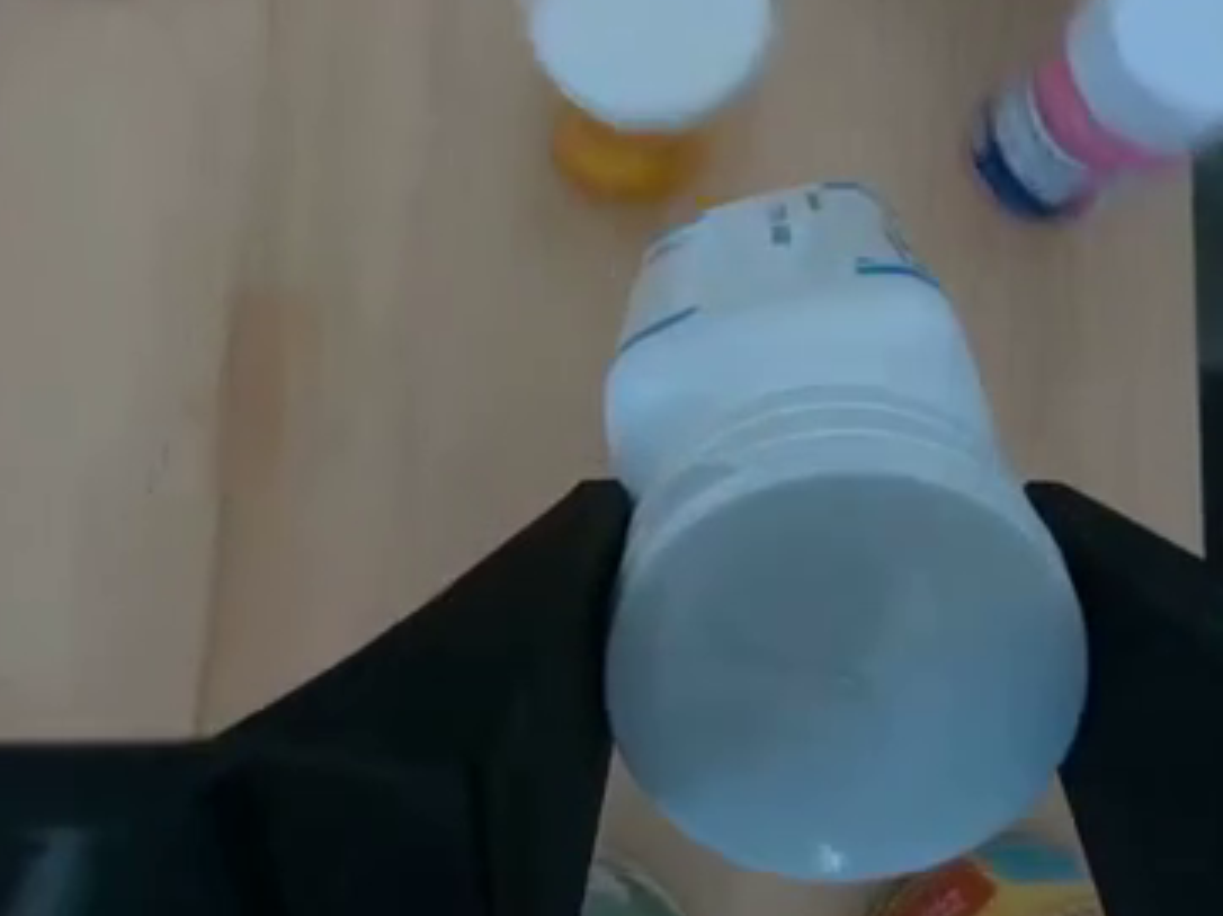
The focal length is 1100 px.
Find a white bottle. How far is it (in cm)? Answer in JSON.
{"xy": [832, 549], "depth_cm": 8.3}
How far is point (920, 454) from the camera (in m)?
0.084
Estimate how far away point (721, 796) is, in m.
0.088
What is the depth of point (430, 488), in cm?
39.2
